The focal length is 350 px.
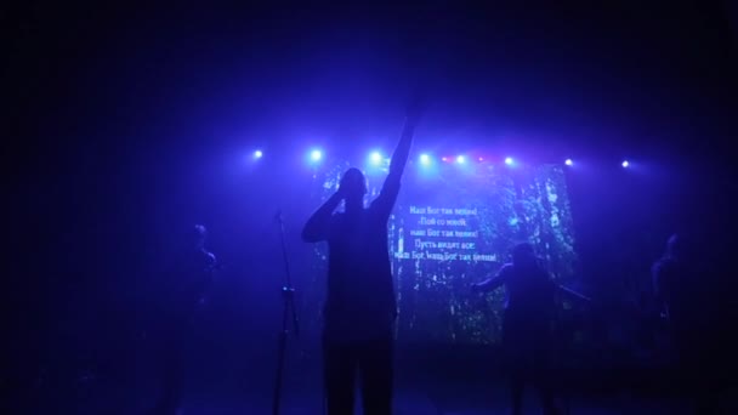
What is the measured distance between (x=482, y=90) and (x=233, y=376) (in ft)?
21.3

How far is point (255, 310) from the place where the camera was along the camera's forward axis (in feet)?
21.6

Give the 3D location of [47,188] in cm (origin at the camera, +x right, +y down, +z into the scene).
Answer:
(-502, -29, 540)

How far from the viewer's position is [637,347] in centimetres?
620

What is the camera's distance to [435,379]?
625 cm

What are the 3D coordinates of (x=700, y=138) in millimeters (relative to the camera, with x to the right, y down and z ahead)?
(6464, -1335, 6734)

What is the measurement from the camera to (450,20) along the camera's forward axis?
4.39 m

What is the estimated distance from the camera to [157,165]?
6.70m

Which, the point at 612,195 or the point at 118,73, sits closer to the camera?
the point at 118,73

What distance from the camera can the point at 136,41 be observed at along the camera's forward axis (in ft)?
15.8

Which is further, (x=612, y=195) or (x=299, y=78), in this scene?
(x=612, y=195)

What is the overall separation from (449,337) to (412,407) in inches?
62.8

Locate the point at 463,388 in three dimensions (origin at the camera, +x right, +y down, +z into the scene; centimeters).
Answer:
(161, 311, 592)

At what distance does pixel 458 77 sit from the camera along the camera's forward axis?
5344 millimetres

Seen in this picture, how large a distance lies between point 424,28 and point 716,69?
15.8 ft

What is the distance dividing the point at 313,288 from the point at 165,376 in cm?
279

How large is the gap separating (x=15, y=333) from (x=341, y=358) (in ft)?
18.8

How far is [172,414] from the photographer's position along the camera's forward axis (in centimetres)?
406

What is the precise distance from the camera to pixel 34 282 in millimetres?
5016

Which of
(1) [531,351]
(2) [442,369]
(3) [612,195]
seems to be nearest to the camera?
(1) [531,351]

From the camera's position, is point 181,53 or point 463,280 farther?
point 463,280

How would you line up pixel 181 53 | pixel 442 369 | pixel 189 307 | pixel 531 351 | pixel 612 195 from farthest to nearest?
pixel 612 195, pixel 442 369, pixel 181 53, pixel 189 307, pixel 531 351

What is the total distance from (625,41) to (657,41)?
0.46m
